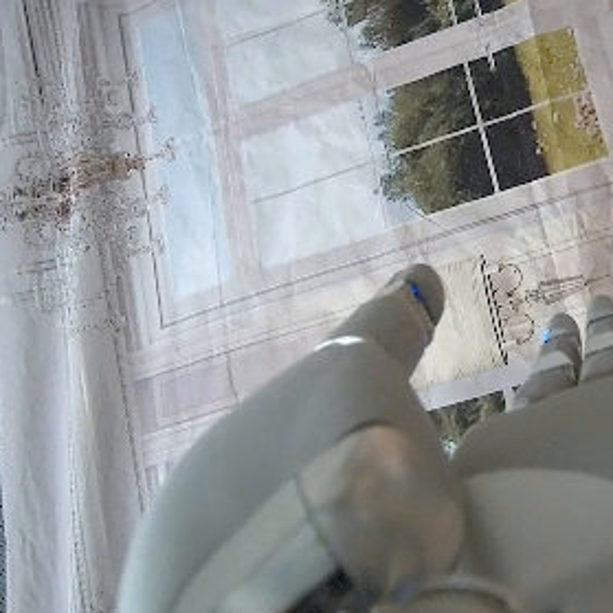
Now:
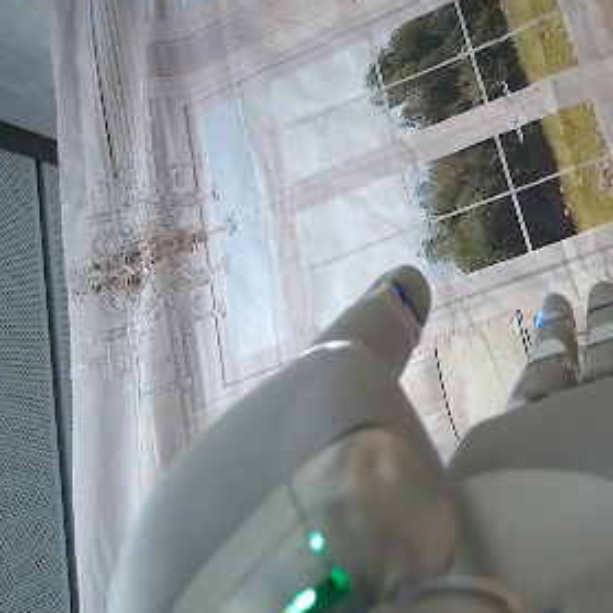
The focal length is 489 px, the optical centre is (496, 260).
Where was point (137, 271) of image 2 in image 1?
[66, 198]
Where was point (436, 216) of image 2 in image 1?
[395, 149]
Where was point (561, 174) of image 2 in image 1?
[534, 109]
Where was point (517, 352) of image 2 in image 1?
[478, 301]
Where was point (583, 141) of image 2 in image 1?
[560, 73]
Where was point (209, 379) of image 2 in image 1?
[145, 318]
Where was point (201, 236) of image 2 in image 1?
[136, 162]
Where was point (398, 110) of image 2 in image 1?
[357, 29]
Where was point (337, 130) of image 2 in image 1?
[289, 49]
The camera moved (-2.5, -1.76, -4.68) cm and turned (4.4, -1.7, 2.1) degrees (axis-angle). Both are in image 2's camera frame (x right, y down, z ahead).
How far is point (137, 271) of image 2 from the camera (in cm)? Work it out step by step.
Same point in image 1: (66, 198)
Lens distortion: small
Without the rotation = (66, 198) rotated by (-4.4, 1.7, -2.1) degrees = (92, 252)
Parallax in x = 92 - 137 = -45 px
Pixels from centre = 92 - 496 = -404 px
Depth = (focal length × move right - pixels from centre × move ahead) / parallax = (489 × (-2.5) - (-404) × (-4.68)) / (-45) = (-1222.5 - 1890.72) / (-45) = -3113.22 / (-45) = 69.2 cm
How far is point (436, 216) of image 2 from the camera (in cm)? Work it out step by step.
Same point in image 1: (395, 149)
Lens distortion: small, but non-square pixels can throw off triangulation
Depth by eye ≈ 61.9 cm
